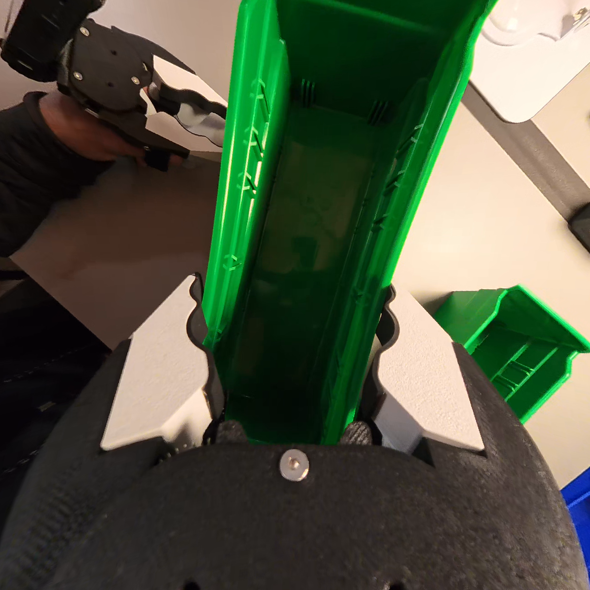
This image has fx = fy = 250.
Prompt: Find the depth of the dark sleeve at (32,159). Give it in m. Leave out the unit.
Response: 0.256

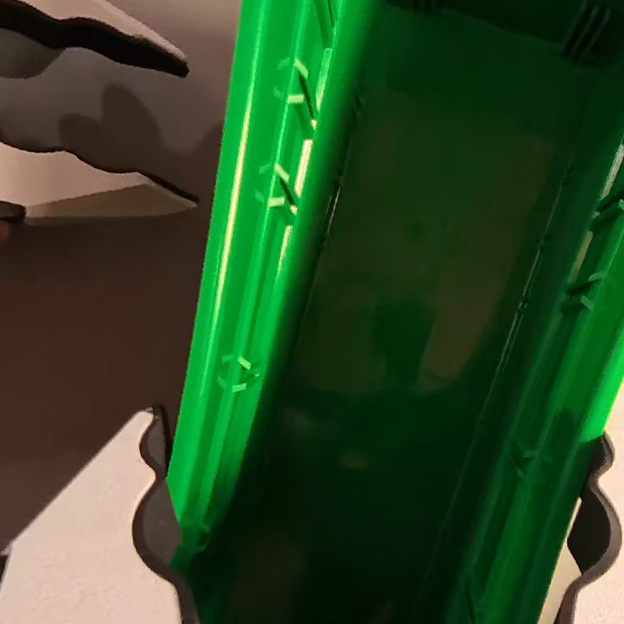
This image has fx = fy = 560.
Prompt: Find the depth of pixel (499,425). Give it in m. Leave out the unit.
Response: 0.167

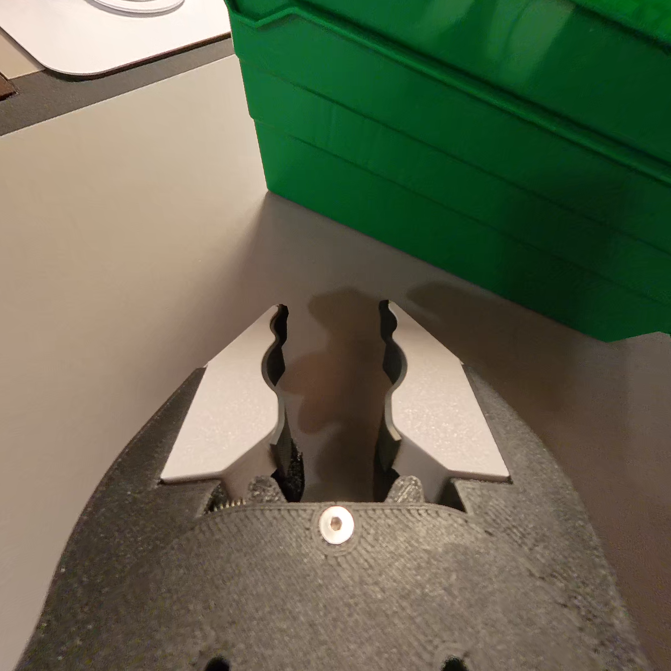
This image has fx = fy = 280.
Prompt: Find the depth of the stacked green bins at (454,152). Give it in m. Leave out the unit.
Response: 0.121

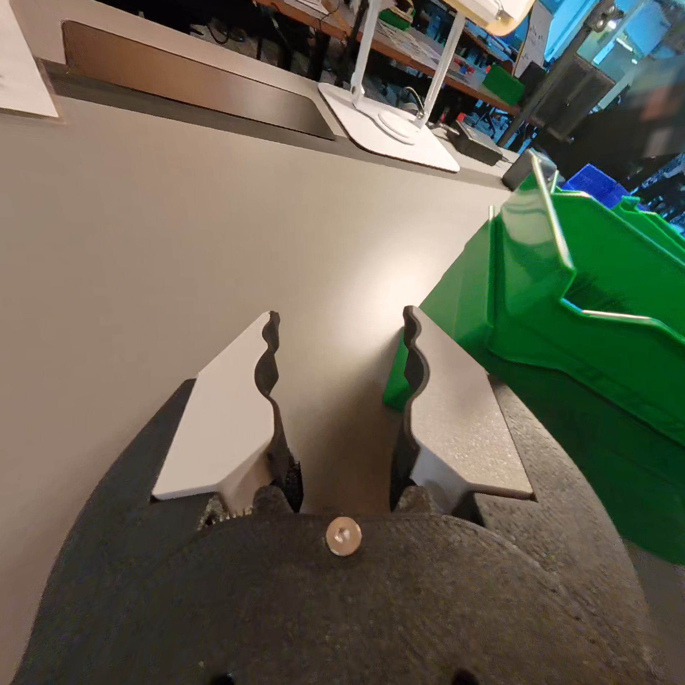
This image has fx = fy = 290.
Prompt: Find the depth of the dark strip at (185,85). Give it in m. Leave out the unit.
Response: 0.288

